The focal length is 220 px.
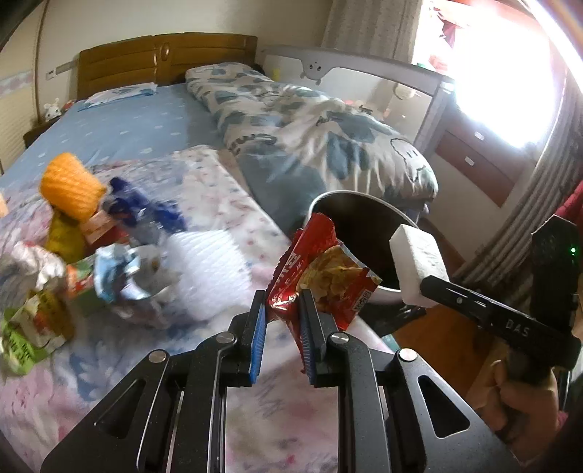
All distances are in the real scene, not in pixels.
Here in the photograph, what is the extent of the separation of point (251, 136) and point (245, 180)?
0.117 meters

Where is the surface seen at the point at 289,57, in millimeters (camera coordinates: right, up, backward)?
(64, 1405, -1318)

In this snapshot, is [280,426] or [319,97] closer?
[280,426]

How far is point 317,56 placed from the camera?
1.070 metres

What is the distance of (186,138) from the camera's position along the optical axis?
0.658 m

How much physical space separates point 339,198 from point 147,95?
5.677ft

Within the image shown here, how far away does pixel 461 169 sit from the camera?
1077 millimetres

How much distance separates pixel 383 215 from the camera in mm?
364

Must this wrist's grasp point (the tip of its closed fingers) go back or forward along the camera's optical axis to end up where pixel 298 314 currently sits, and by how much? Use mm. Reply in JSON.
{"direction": "back", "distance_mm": 31}

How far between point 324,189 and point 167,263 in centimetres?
30.2

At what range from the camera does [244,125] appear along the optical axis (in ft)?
1.700

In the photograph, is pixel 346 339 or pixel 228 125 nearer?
pixel 346 339

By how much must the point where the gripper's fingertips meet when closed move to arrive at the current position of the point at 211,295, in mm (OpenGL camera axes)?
(-52, -7, -30)

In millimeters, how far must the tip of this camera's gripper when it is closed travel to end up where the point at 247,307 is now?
80

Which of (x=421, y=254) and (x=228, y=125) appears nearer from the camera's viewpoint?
(x=421, y=254)

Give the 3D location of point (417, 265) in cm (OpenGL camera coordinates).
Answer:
(11.1, -2.2, -15.9)

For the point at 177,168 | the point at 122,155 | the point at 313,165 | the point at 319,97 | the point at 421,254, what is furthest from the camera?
the point at 319,97

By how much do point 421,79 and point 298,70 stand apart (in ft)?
3.191

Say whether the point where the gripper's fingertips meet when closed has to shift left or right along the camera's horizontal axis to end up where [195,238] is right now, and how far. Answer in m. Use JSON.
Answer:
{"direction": "left", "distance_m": 0.070}

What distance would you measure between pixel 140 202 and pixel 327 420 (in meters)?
0.258

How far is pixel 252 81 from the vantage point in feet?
4.102

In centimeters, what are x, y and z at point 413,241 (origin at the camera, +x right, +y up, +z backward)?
(11.9, -0.2, -17.9)

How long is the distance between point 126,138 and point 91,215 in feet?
2.174

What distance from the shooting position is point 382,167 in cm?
44.8

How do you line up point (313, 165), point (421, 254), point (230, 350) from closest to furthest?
point (230, 350), point (421, 254), point (313, 165)

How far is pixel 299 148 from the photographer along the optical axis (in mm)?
432

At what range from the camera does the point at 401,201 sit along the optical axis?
0.498m
